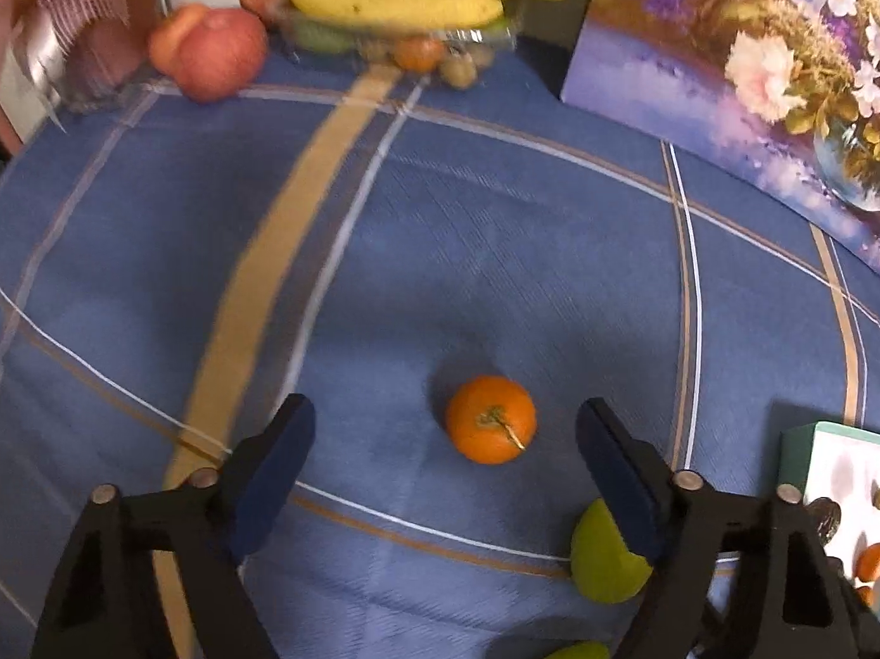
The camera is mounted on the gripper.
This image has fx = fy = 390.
If this picture were rotated 90 degrees clockwise, which of the flower painting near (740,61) or the orange near (490,416) would be further left?
The orange

If a vertical line swept across the image from left to right, which would it hit last: the flower painting or the orange near (490,416)?
The flower painting

Which side of the image centre is crowded by the flower painting, right or left?
Right

